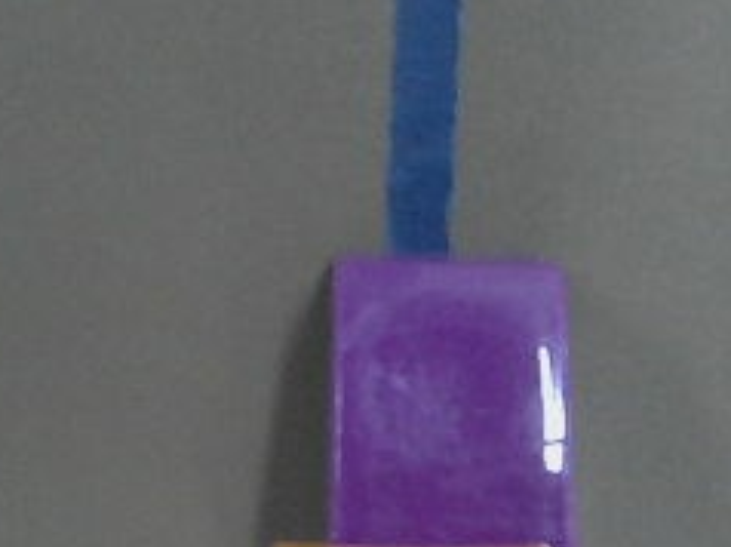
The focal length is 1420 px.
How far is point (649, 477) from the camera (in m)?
0.213
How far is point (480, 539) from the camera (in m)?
0.180
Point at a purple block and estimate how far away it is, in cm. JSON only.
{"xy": [453, 425], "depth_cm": 18.4}
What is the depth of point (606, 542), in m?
0.213
